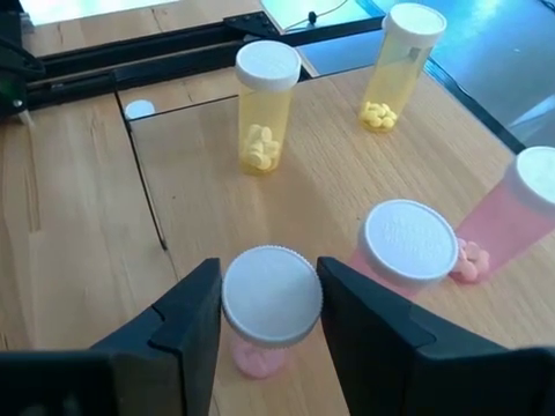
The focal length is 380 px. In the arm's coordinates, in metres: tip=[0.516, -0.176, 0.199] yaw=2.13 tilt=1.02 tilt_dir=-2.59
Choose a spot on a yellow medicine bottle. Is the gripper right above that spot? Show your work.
Yellow medicine bottle: at (268, 61)
Where the gripper would land: (275, 271)
Error right in the image ≈ 0.002 m
Error up in the image ≈ 0.090 m
Image right, in the arm's axes = (cos(yaw), sin(yaw)) = (cos(2.13), sin(2.13)) = (-0.531, 0.848)
Image up, in the arm's axes = (-sin(yaw), cos(yaw)) = (-0.848, -0.531)
Move = error right × image right + error up × image up = 0.002 × (-0.531, 0.848) + 0.090 × (-0.848, -0.531) = (-0.077, -0.046) m
Target = tip + move = (0.516, -0.176) + (-0.077, -0.046) = (0.439, -0.222) m
Length of the move = √((-0.077)² + (-0.046)²) = 0.090 m
Lined up (within 0.02 m)? 0.090 ≥ 0.02, so no
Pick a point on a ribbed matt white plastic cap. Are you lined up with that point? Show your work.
Ribbed matt white plastic cap: at (409, 249)
Where the gripper would land: (275, 271)
Error right in the image ≈ 0.037 m
Error up in the image ≈ 0.003 m
Image right, in the arm's axes = (cos(yaw), sin(yaw)) = (cos(2.13), sin(2.13)) = (-0.531, 0.848)
Image up, in the arm's axes = (-sin(yaw), cos(yaw)) = (-0.848, -0.531)
Move = error right × image right + error up × image up = 0.037 × (-0.531, 0.848) + 0.003 × (-0.848, -0.531) = (-0.022, 0.030) m
Target = tip + move = (0.516, -0.176) + (-0.022, 0.030) = (0.494, -0.146) m
Length of the move = √((-0.022)² + 0.030²) = 0.037 m
Lined up (within 0.02 m)? 0.037 ≥ 0.02, so no
